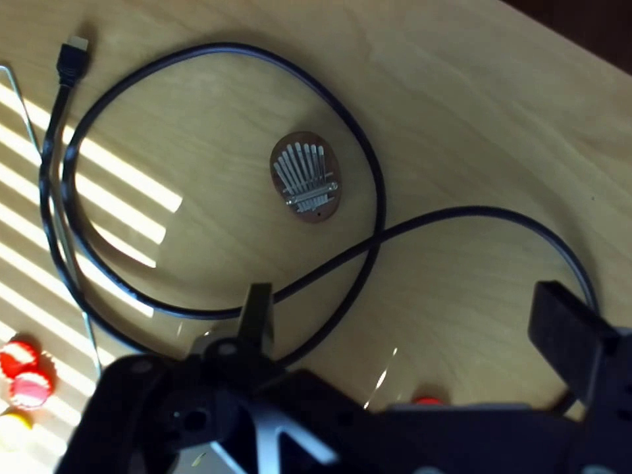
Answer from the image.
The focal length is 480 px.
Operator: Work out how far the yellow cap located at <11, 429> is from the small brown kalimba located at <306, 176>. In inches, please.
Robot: 12.7 inches.
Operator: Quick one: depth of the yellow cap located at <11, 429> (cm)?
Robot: 39.8 centimeters.
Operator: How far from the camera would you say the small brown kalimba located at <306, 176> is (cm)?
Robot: 36.2 centimeters.
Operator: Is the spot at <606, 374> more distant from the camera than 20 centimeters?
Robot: No.
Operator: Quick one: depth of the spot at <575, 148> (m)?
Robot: 0.363 meters.
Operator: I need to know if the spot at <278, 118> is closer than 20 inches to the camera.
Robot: Yes.
